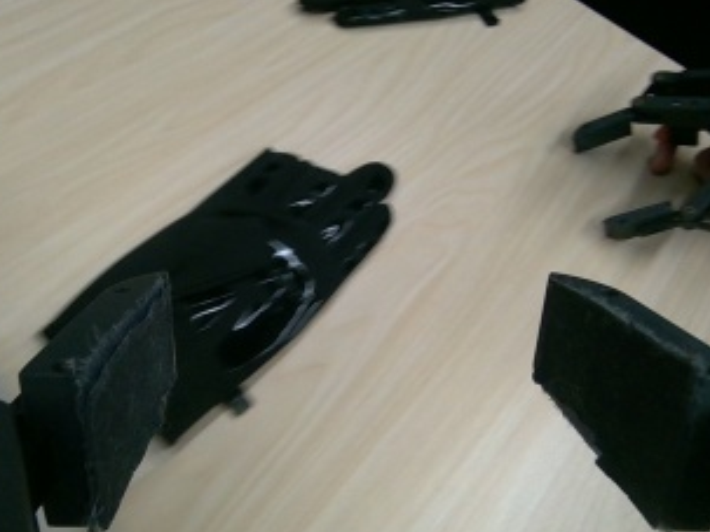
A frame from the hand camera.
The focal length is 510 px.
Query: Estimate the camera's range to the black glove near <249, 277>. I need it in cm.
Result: 28.1 cm
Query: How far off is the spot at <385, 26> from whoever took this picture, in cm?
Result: 43.3 cm
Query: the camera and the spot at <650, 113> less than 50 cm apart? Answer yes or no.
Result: yes
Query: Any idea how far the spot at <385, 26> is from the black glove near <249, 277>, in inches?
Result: 10.7 in
